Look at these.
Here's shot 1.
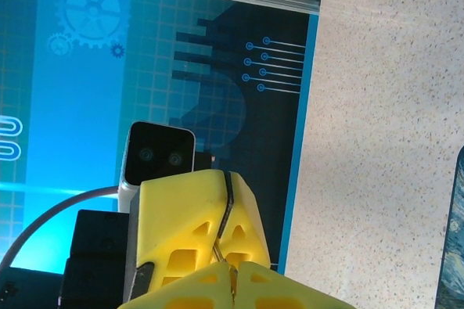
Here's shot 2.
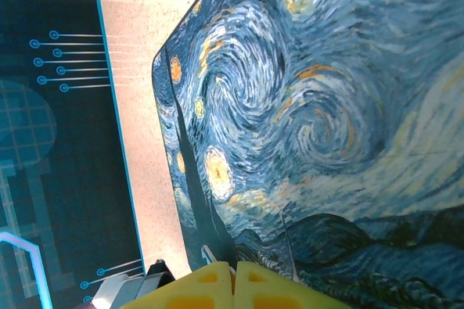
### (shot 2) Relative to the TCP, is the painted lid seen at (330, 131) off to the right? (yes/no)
yes

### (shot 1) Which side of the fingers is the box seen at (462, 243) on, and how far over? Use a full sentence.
The left-right offset of the box seen at (462, 243) with respect to the end effector is 5.6 inches right.

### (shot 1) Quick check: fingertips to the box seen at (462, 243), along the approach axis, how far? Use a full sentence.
Projected onto the approach axis, the distance from the fingertips to the box seen at (462, 243) comes to 3.1 inches.

